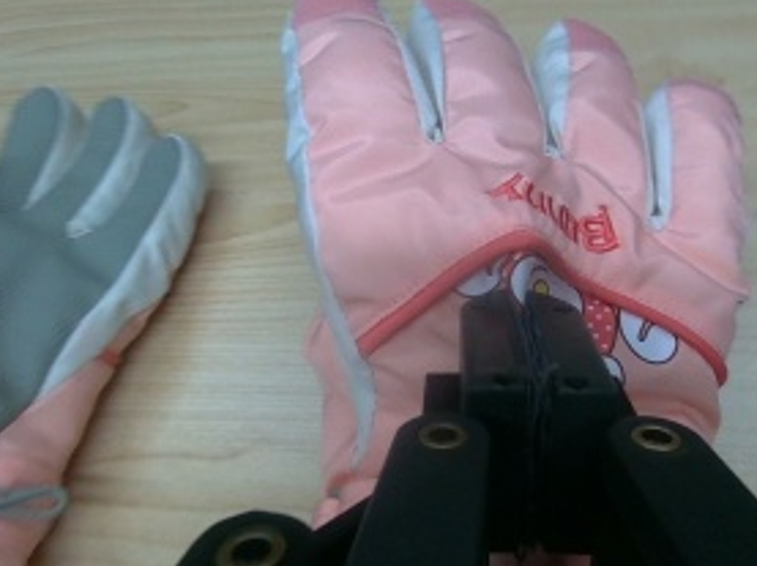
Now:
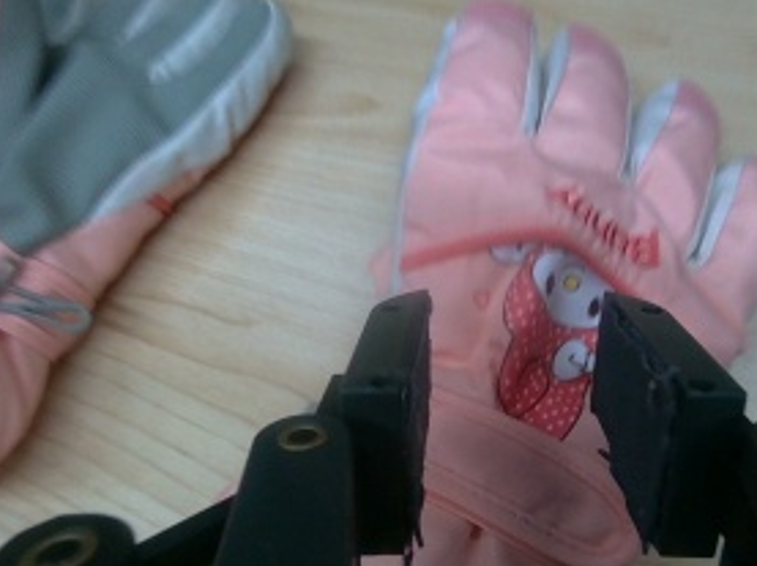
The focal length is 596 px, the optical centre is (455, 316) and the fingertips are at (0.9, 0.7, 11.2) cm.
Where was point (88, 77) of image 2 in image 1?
[4, 250]
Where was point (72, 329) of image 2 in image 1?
[49, 515]
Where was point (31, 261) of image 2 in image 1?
out of view
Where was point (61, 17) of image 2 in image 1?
out of view
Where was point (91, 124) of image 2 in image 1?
[21, 294]
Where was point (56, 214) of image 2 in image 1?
[5, 396]
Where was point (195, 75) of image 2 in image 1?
[117, 220]
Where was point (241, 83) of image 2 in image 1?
[168, 217]
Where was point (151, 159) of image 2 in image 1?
[94, 314]
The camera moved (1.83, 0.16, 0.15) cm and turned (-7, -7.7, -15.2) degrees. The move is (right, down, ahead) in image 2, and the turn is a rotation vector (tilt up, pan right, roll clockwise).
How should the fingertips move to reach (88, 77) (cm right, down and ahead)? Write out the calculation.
Match in image 1: (4, 250)
Lens distortion: small
Without the rotation = (4, 250) rotated by (7, 7.7, 15.2) degrees = (146, 84)
Parallax in x = 146 - 88 = 58 px
Pixels from centre = 146 - 455 = -309 px
Depth = (focal length * move right - pixels from centre * move ahead) / parallax = (596 * 1.83 - (-309) * 0.15) / 58 = (1090.68 - (-46.35)) / 58 = 1137.03 / 58 = 19.6 cm
Right of the camera: about -12.2 cm
Down from the camera: about -8.0 cm
From the fingertips = (right, down, depth) - fingertips = (-12.2, -8.0, 19.6) - (0.9, 0.7, 11.2) = (-13.1, -8.7, 8.4) cm
Would closing now pinch that exact spot? no
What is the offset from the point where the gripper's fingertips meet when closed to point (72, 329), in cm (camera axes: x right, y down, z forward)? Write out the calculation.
Match in image 1: (49, 515)
Lens distortion: small
Without the rotation = (49, 515) rotated by (7, 7.7, 15.2) degrees = (139, 334)
Parallax in x = 139 - 72 = 67 px
Pixels from centre = 139 - 455 = -316 px
Depth = (focal length * move right - pixels from centre * move ahead) / parallax = (596 * 1.83 - (-316) * 0.15) / 67 = (1090.68 - (-47.4)) / 67 = 1138.08 / 67 = 17.0 cm
Right of the camera = (x - centre x) * depth / focal length = (72 - 455) * 17.0 / 596 = -10.9 cm
Down from the camera = (y - centre y) * depth / focal length = (329 - 316) * 17.0 / 596 = 0.4 cm
From the fingertips = (right, down, depth) - fingertips = (-10.9, 0.4, 17.0) - (0.9, 0.7, 11.2) = (-11.8, -0.3, 5.8) cm
Would closing now pinch that exact spot? no
